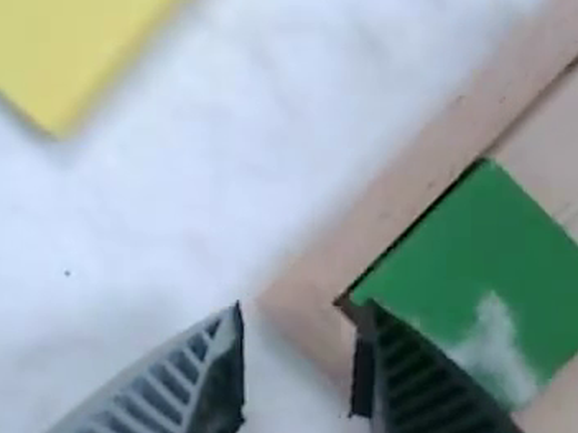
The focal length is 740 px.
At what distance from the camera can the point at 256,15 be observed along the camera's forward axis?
0.139m

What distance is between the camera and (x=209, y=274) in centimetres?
14.4

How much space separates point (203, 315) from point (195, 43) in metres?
0.052

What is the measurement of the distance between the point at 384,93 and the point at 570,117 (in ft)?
0.113

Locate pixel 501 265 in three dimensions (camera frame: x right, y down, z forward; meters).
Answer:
(0.039, 0.009, 0.136)

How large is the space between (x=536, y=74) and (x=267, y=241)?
5.8 cm

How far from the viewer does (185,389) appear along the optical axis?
0.104m

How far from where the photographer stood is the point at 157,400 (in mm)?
102

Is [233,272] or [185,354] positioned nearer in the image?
[185,354]

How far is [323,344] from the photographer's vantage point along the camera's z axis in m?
0.141

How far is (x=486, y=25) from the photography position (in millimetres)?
137

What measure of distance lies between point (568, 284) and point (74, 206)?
0.308 feet

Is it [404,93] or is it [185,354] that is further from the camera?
[404,93]

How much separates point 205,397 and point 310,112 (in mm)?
60

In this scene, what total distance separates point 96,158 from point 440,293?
7.0 centimetres

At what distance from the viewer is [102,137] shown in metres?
0.143

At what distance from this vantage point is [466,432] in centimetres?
9.9

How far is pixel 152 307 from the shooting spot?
146mm

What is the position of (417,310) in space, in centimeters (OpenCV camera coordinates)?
(2.4, 1.7, 13.8)

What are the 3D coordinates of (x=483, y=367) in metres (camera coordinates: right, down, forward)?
(0.036, 0.028, 0.139)

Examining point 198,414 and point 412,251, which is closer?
point 198,414
